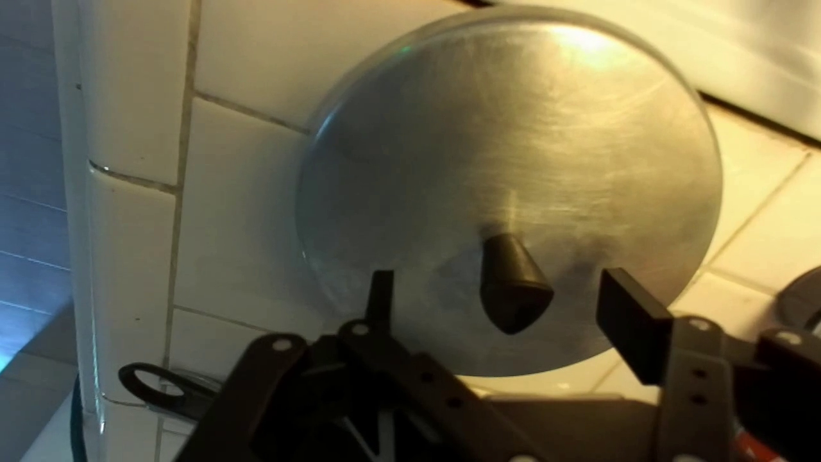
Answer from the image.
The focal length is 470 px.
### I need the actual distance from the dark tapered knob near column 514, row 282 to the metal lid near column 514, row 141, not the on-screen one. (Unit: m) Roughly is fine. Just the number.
0.04

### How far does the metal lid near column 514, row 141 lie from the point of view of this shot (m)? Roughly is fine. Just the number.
0.15

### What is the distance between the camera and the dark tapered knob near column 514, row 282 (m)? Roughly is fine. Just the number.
0.14

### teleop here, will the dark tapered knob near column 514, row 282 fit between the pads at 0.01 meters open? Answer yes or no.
No

